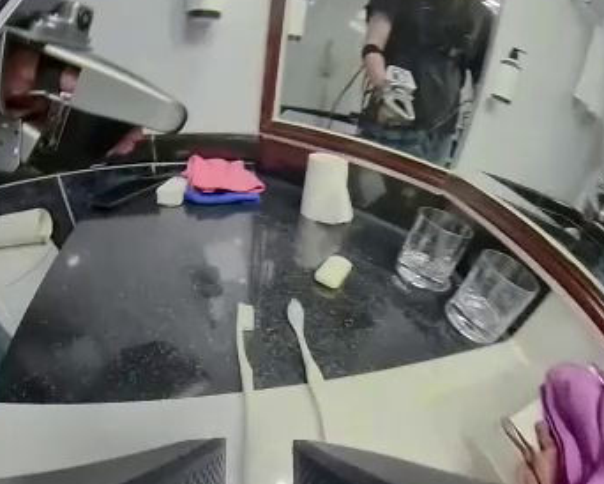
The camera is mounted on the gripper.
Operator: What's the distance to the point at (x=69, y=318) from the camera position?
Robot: It's 20.4 centimeters away.
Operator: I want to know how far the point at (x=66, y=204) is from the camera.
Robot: 50.8 centimeters, roughly.
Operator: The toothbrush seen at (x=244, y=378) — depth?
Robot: 19.8 centimeters from the camera.
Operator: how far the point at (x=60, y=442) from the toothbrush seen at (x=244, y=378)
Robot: About 15.9 centimeters apart.
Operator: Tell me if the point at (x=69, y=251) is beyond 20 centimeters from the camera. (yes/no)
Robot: yes
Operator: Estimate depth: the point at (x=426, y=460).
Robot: Maybe 16.4 centimeters.
